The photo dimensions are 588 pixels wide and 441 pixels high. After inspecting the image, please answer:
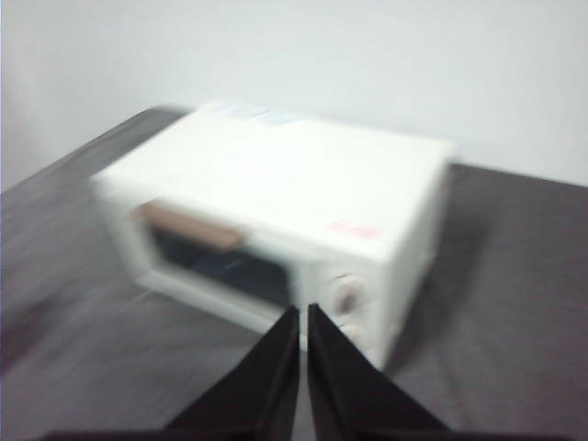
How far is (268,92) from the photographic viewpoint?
2.934 feet

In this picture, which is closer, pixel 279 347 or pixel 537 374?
pixel 279 347

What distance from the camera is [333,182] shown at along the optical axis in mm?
435

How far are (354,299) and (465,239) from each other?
1.079 feet

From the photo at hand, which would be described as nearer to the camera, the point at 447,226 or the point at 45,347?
the point at 45,347

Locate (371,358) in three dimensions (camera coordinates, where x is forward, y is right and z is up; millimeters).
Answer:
(437, 74, -147)

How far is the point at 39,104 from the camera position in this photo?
4.403 feet

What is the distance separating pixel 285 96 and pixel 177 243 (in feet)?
1.584

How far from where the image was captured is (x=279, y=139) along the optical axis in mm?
513

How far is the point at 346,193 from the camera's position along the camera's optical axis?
0.419 metres

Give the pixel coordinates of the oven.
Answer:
(285,231)

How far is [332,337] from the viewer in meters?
0.099

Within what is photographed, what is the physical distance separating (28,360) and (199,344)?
0.731 ft

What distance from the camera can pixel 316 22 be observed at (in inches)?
29.38

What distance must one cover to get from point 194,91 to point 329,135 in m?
0.600

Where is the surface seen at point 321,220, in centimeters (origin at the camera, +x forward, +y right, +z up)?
(39.1, 1.9, -0.1)

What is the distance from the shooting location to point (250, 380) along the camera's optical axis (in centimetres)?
8.0

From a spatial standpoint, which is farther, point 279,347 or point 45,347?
point 45,347
